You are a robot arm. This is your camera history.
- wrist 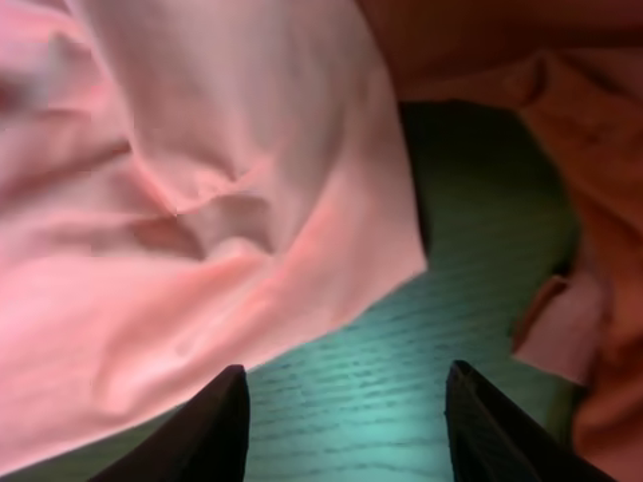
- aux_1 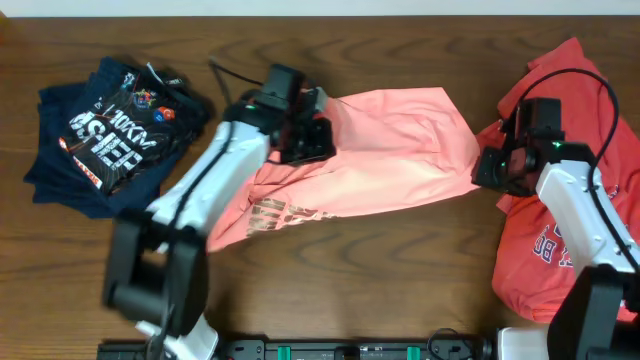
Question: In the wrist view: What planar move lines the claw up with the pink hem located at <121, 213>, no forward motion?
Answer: Left: 0.091 metres, up: 0.008 metres.

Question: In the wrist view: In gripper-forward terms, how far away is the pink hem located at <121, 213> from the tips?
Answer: About 0.091 metres.

